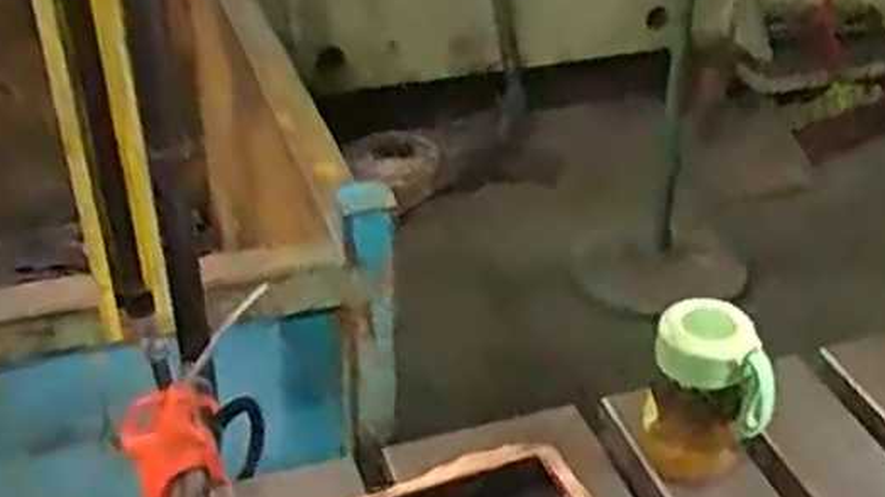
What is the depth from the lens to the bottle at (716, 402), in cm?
84.4
